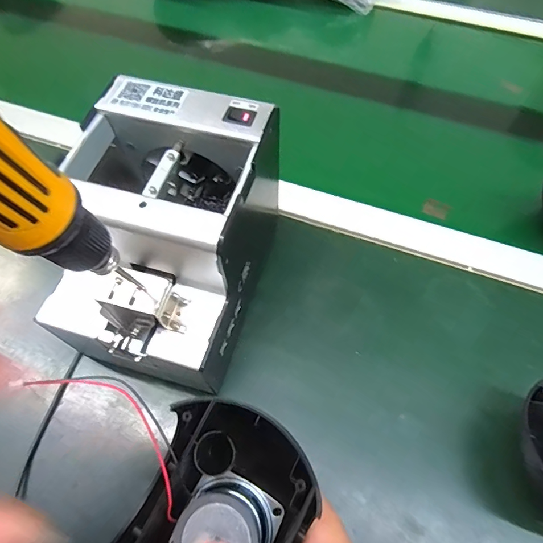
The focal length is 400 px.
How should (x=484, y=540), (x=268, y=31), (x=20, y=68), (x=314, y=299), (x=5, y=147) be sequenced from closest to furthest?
(x=5, y=147) < (x=484, y=540) < (x=314, y=299) < (x=268, y=31) < (x=20, y=68)

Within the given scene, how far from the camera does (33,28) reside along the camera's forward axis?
3.227 feet

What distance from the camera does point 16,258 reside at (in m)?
0.392

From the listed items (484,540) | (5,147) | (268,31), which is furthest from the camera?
(268,31)

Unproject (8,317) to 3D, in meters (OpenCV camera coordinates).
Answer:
(-0.237, 0.041, 0.365)

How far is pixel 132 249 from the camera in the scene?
0.288 m

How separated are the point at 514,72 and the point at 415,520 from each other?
0.662m

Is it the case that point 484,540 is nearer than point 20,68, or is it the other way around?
point 484,540

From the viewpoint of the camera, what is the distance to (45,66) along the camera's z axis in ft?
3.486

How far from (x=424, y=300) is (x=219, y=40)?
64.5 centimetres

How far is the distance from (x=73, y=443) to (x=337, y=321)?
0.237 m

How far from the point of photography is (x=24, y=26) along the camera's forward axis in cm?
97.2

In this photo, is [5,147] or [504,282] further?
[504,282]

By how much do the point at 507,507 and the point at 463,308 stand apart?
15.9 centimetres

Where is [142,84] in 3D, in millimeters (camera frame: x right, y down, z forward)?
(-94, -136, 293)

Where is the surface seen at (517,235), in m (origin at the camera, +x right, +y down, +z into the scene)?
(0.283, -0.041, 0.465)

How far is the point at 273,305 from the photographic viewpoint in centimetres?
36.5

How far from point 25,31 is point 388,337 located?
3.733 ft

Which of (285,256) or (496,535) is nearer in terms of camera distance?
(496,535)

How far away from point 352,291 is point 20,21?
42.57 inches

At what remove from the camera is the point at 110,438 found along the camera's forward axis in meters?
0.312

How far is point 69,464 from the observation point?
1.000 feet

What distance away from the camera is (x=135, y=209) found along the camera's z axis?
24.1 centimetres
